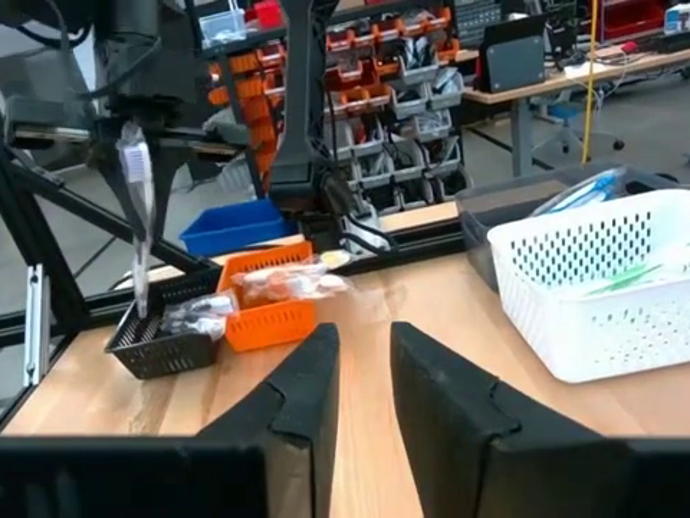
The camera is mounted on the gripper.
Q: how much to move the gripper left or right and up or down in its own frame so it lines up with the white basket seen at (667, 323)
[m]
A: The gripper should go 0.240 metres to the right and 0.102 metres down.
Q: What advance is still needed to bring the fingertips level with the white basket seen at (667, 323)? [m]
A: I'd say 0.197 metres.
